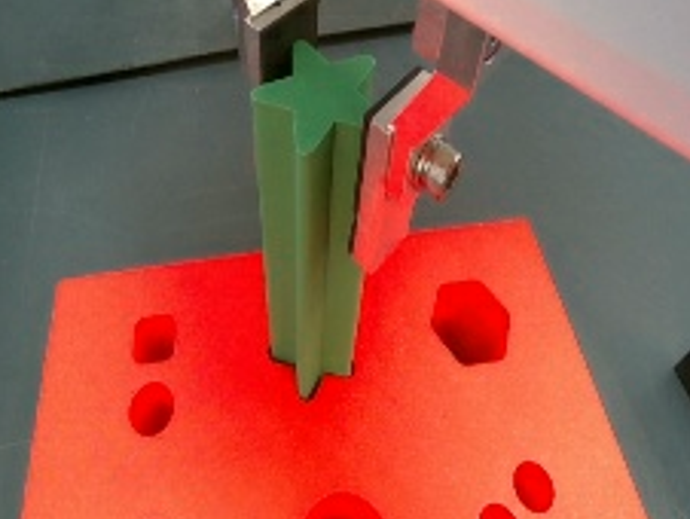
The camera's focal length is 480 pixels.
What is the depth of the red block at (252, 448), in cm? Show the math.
Physical size ≈ 22.7 cm
Opposite edges: (35, 448), (618, 448)
Size in pixels = 618 - 35 = 583 px
Distance = focal length × physical size / size in pixels = 480 × 22.7 / 583 = 18.7 cm
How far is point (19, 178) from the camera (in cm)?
32.3
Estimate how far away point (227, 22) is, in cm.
36.5
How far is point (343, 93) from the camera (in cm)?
12.3
